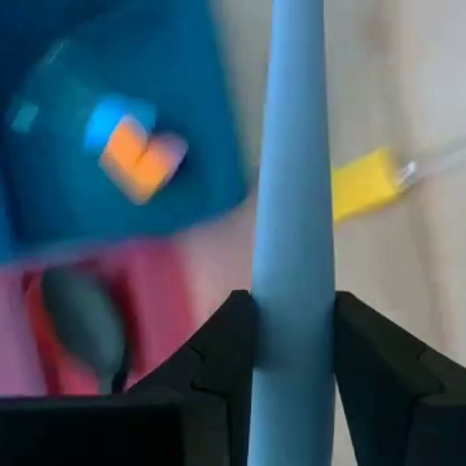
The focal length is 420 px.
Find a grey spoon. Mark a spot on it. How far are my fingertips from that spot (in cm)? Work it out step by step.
Where the fingertips would meet: at (293, 310), depth ≈ 11.0 cm
Grey spoon: at (291, 194), depth ≈ 10.3 cm
Ahead = object depth - fingertip depth = 10.3 - 11.0 = -0.7 cm
Right of the fingertips ≈ -0.1 cm
Down from the fingertips ≈ -2.9 cm
Straight-line distance = sqrt(ahead^2 + right^2 + down^2) = sqrt((-0.7)^2 + (-0.1)^2 + (-2.9)^2) = 3.0 cm
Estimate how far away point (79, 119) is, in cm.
35.2
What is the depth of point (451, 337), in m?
0.260
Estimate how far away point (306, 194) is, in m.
0.103
